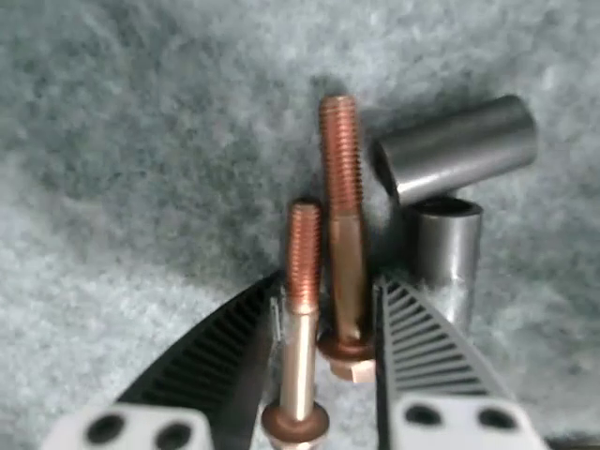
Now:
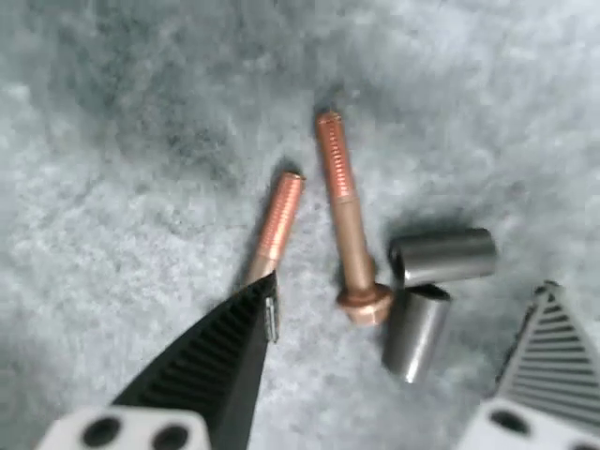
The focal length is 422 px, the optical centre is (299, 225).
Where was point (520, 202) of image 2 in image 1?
[560, 42]
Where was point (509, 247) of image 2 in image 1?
[557, 117]
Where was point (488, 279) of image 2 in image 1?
[533, 172]
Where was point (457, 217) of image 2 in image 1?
[465, 86]
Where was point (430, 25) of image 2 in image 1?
out of view
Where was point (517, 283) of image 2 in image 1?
[580, 170]
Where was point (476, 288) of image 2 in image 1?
[517, 188]
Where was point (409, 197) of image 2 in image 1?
[384, 74]
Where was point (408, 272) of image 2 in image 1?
[402, 185]
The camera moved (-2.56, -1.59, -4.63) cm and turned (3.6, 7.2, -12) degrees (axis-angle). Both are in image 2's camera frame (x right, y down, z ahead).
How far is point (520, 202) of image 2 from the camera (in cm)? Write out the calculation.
Match in image 1: (560, 42)
Lens distortion: small
Corrected for the turn = (560, 42) rotated by (-3.6, -7.2, 12) degrees = (514, 131)
Disparity in y = 131 - 202 = -71 px
Pixels from centre = 131 - 225 = -94 px
Depth = (focal length × move down - pixels from centre × move ahead) / disparity = (422 × (-1.59) - (-94) × (-4.63)) / (-71) = (-670.98 - 435.22) / (-71) = -1106.2 / (-71) = 15.6 cm
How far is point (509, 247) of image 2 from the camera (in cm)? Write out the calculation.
Match in image 1: (557, 117)
Lens distortion: small
Corrected for the turn = (557, 117) rotated by (-3.6, -7.2, 12) degrees = (500, 197)
Disparity in y = 197 - 247 = -50 px
Pixels from centre = 197 - 225 = -28 px
Depth = (focal length × move down - pixels from centre × move ahead) / disparity = (422 × (-1.59) - (-28) × (-4.63)) / (-50) = (-670.98 - 129.64) / (-50) = -800.62 / (-50) = 16.0 cm
